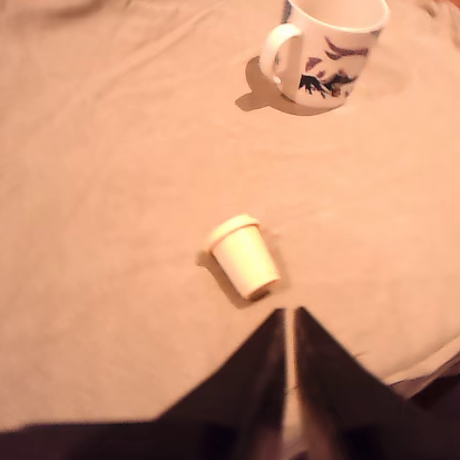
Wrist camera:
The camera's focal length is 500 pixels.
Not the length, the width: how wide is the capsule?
Something like 3.0 cm.
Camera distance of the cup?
Maybe 36.8 cm.
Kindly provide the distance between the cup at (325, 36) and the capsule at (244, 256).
18.4 cm
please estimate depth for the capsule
Close to 28.5 cm.
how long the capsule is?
4.5 cm or so.
